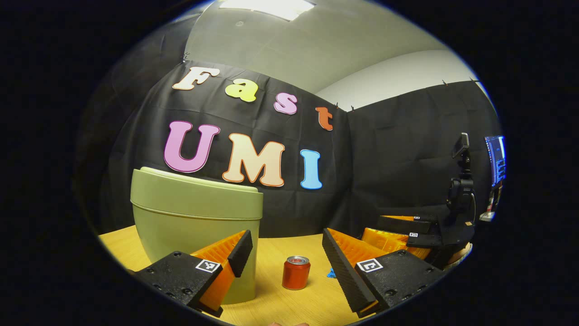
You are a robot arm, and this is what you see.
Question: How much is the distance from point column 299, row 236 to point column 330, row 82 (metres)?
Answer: 2.234

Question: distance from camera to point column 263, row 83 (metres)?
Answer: 0.918

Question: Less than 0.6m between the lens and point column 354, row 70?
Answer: Nope.

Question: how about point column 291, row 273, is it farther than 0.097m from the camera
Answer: Yep.

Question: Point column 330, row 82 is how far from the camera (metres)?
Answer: 1.784

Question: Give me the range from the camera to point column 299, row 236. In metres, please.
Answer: 0.785

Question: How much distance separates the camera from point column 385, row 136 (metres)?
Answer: 0.907

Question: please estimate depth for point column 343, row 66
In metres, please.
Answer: 1.403

